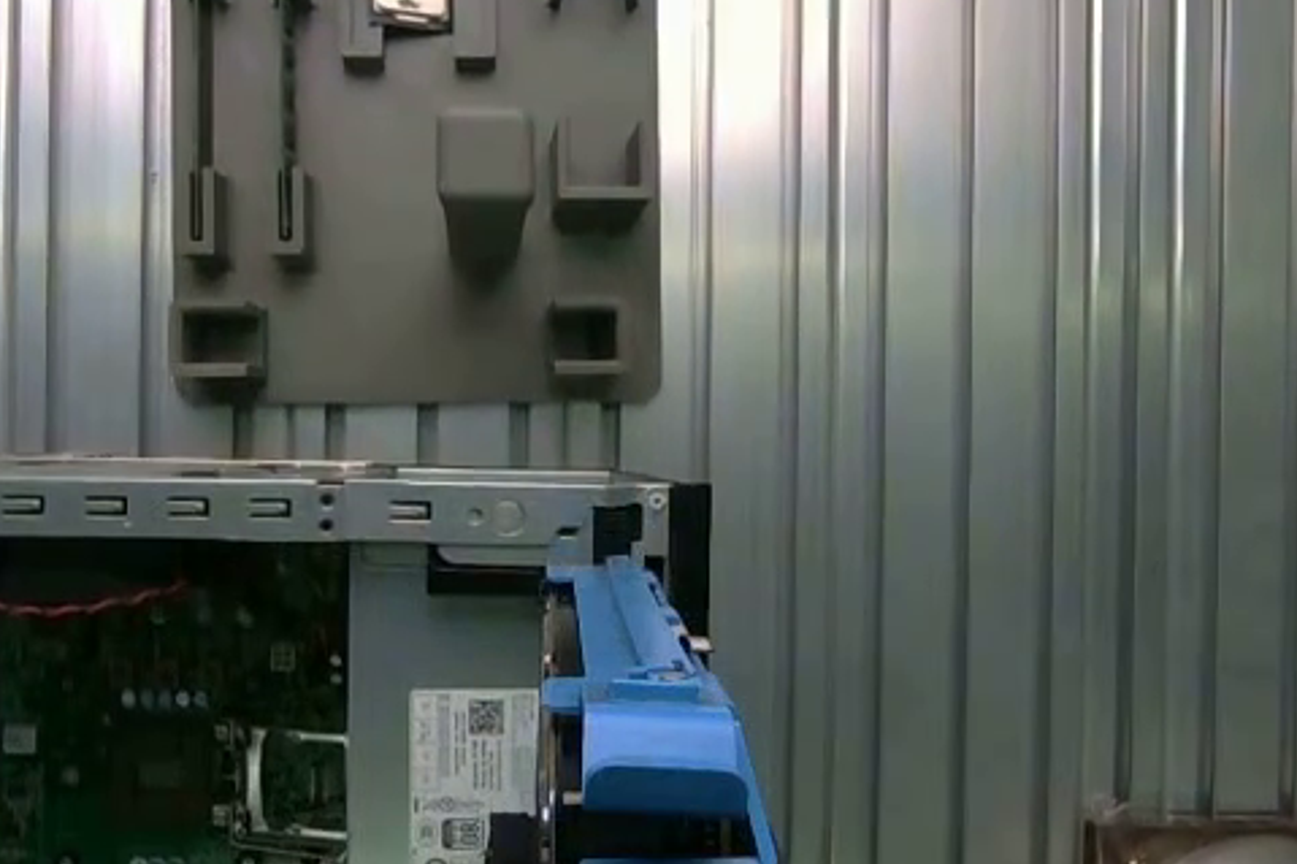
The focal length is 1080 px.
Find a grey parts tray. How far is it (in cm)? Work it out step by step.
Location: (412, 117)
Edge pixels: (174, 144), (656, 144)
Span in pixels = 656 - 174 = 482 px
True span ≈ 20.0 cm
Depth = focal length × true span / span in pixels = 1080 × 20.0 / 482 = 44.8 cm
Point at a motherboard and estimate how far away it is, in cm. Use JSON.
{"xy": [58, 759], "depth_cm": 43.7}
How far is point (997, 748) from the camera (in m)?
0.48
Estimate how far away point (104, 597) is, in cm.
29.6
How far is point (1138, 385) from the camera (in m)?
0.48
